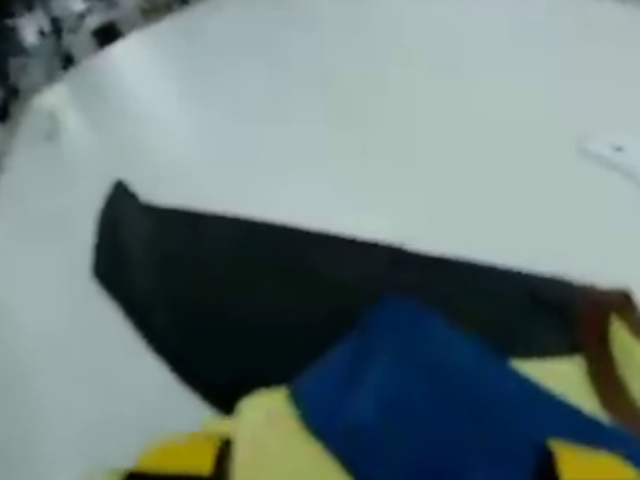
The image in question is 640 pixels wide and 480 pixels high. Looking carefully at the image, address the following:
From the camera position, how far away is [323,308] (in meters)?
0.247

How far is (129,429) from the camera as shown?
0.714ft

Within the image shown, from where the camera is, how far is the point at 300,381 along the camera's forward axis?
0.207 meters

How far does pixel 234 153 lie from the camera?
16.10 inches

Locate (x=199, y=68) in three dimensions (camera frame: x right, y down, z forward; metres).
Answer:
(-0.222, -0.301, 0.675)

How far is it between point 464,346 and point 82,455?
24.5 cm

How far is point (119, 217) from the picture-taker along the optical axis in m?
0.362

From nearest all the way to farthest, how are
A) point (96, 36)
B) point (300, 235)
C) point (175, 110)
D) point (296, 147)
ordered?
point (300, 235) < point (296, 147) < point (175, 110) < point (96, 36)

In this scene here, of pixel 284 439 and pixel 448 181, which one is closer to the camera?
pixel 284 439

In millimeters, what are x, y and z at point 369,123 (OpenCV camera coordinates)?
(46, -112, 390)

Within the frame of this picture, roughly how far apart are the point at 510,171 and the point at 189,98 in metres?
0.466

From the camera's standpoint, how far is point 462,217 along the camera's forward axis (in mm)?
275

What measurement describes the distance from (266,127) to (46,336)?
30.1 centimetres

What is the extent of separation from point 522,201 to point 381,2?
65.7cm

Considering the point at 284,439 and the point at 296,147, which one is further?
the point at 296,147

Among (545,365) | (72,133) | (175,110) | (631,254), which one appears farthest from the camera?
(72,133)

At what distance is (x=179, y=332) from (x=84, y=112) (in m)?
0.681

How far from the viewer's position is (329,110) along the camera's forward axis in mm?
429

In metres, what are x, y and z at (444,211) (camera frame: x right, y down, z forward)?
(0.087, -0.020, 0.283)

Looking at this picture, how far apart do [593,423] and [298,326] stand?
17.1 cm

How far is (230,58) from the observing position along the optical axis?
2.181 feet

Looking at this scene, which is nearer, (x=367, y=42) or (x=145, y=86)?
(x=367, y=42)

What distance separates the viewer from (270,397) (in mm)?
205
